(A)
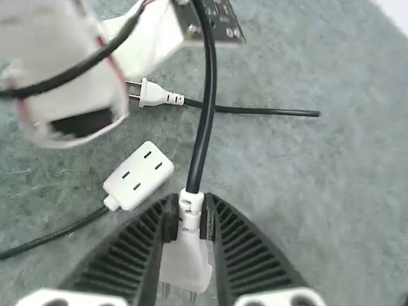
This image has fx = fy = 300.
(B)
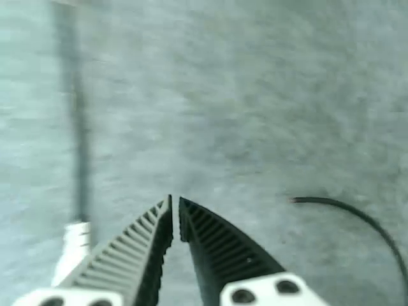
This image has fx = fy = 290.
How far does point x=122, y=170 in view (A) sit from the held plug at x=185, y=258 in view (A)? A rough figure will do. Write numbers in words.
one hundred twenty-one millimetres

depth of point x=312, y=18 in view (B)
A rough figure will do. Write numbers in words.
one hundred seventy-one millimetres

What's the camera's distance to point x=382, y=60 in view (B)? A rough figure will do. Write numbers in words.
one hundred seventy-two millimetres

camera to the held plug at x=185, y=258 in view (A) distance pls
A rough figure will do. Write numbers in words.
one hundred thirty-two millimetres

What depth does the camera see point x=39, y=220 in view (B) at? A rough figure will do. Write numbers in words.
one hundred eighty-seven millimetres

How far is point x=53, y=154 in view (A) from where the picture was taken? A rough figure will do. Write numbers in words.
two hundred forty-one millimetres

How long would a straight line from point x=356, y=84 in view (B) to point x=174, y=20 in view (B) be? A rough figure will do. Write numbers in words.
one hundred fifteen millimetres

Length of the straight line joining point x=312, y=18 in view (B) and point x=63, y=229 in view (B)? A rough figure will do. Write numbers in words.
two hundred one millimetres

